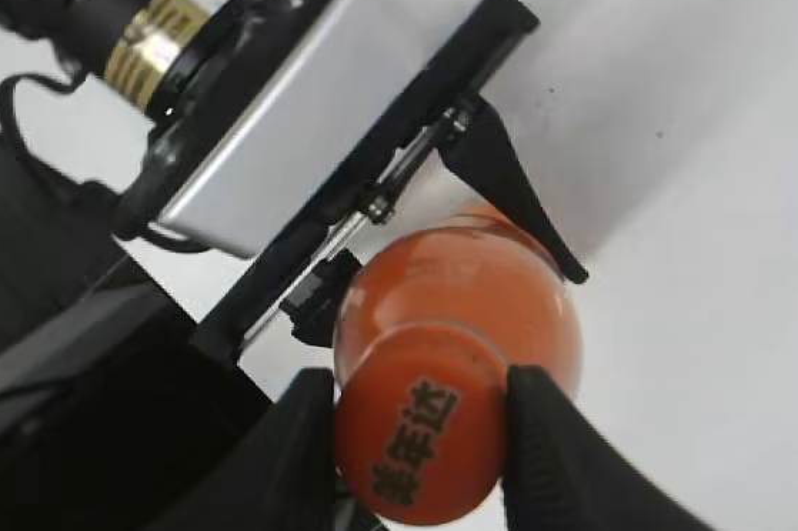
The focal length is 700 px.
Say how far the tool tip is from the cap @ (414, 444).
It measures 0.9 cm.
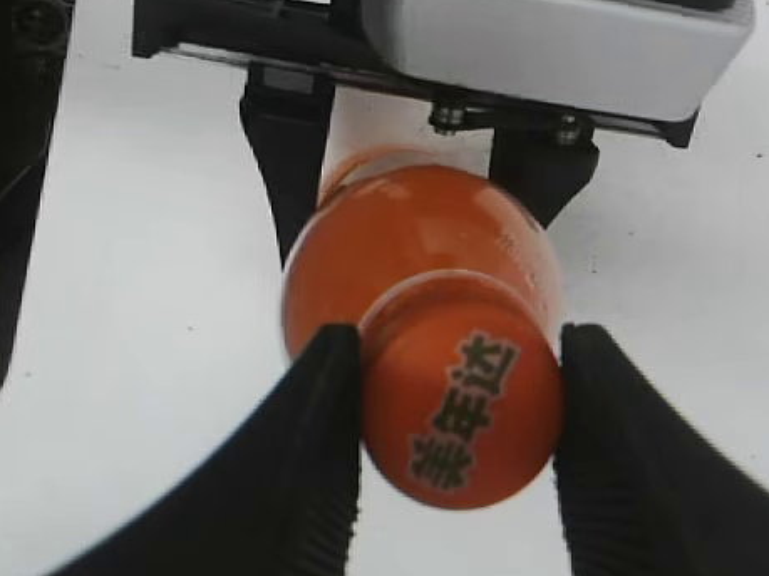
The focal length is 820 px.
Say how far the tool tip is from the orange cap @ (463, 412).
It measures 1.1 cm.
